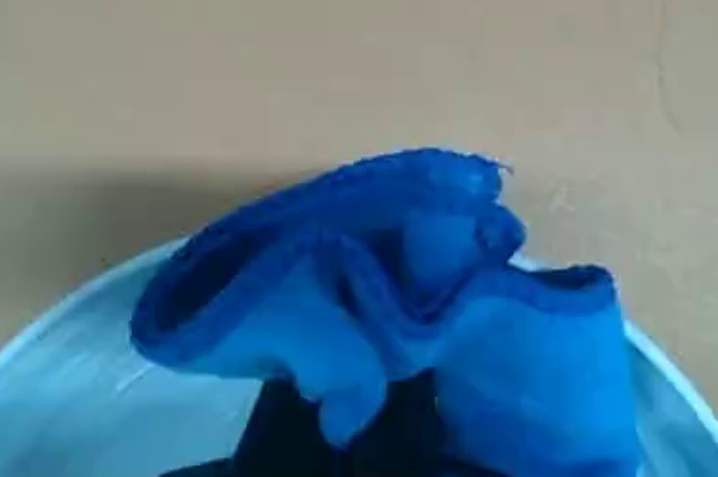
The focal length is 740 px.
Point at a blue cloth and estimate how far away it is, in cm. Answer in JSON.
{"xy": [363, 277], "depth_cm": 12.9}
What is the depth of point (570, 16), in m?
0.186
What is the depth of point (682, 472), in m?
0.161
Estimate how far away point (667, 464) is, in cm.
16.2
